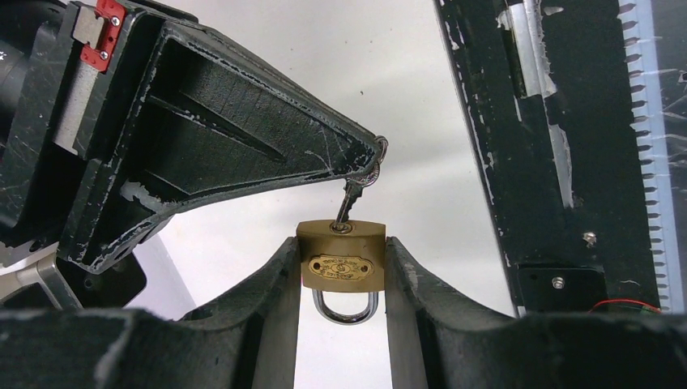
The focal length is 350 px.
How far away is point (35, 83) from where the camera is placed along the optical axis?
3.90 inches

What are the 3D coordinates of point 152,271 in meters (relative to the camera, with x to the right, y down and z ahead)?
(-0.436, 0.169, 0.772)

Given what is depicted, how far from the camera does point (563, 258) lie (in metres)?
0.314

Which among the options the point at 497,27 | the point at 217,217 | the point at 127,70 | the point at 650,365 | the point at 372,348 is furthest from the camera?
the point at 217,217

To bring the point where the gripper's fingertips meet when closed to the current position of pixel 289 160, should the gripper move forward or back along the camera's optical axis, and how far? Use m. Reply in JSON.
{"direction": "back", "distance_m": 0.020}

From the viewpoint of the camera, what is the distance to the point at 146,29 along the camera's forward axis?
99 millimetres

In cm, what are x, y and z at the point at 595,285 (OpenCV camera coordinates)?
(21.9, 8.0, 30.8)

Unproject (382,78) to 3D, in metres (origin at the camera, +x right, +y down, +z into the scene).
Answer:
(0.033, -0.114, 0.341)

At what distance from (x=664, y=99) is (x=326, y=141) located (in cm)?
25.2

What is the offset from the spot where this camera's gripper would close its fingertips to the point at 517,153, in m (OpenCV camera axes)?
(0.148, -0.055, 0.152)

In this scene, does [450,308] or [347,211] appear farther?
[347,211]

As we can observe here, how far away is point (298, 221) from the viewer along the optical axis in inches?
19.49

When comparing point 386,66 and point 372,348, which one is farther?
point 372,348

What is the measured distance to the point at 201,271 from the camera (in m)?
0.727

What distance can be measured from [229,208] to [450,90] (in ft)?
1.328

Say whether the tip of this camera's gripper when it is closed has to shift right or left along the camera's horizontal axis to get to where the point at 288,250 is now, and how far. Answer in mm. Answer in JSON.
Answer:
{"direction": "left", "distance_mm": 19}

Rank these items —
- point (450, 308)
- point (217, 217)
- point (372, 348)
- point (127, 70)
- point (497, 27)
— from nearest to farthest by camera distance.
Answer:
point (450, 308)
point (127, 70)
point (497, 27)
point (372, 348)
point (217, 217)

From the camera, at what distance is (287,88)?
0.391ft

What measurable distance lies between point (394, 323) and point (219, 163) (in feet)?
0.277

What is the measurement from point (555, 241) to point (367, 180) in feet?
0.836

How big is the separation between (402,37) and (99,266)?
0.287m

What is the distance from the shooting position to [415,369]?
75 mm

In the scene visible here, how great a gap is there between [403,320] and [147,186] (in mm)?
104

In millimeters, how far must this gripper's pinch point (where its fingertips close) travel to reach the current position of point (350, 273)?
16

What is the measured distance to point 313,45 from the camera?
14.44 inches

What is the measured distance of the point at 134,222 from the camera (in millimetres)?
132

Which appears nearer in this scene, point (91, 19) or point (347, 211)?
point (91, 19)
